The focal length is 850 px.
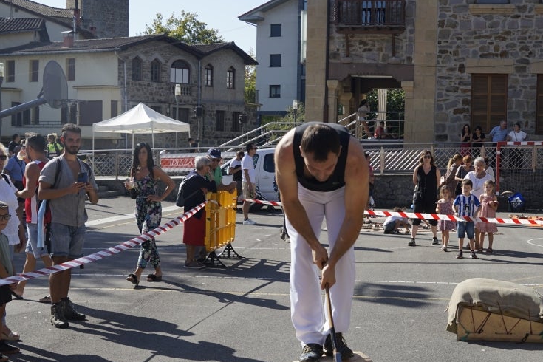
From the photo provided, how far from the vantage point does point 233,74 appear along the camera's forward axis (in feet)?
208

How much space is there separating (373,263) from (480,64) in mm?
15718

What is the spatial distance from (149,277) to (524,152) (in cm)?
1749

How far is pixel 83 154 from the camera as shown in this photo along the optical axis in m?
31.5

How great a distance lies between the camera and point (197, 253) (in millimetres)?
14087

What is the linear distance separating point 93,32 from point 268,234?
189 feet

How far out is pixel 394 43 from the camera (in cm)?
2896

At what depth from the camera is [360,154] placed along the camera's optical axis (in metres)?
5.38

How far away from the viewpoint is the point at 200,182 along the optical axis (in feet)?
45.8

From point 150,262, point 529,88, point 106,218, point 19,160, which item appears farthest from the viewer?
point 529,88

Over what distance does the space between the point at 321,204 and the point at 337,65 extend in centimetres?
2414

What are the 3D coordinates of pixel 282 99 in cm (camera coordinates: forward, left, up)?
(6863, -91, 652)

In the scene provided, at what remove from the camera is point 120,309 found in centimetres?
1034

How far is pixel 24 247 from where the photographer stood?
603 inches

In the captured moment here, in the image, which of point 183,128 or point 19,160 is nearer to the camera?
point 19,160

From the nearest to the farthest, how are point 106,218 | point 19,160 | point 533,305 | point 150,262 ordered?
point 533,305 → point 150,262 → point 19,160 → point 106,218

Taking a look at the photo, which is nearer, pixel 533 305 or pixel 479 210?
pixel 533 305

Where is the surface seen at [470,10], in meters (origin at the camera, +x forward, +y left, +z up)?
(28.41, -6.66, 5.70)

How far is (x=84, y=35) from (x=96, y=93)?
649 inches

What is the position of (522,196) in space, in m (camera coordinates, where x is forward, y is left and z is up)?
(26.36, -7.89, -0.49)

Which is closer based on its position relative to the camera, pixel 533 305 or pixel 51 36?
pixel 533 305

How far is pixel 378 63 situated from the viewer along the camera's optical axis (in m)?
29.1

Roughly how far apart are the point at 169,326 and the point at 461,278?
5245mm
